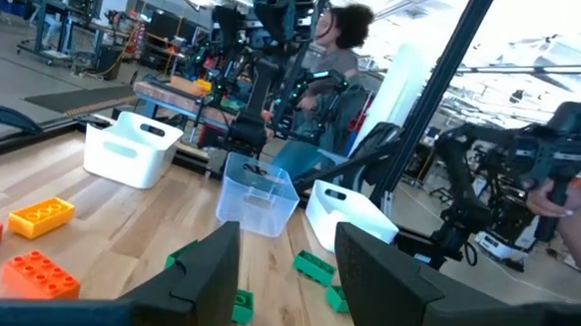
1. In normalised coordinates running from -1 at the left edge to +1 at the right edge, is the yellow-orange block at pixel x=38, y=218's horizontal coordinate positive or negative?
negative
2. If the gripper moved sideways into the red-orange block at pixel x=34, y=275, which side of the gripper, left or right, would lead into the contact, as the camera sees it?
left
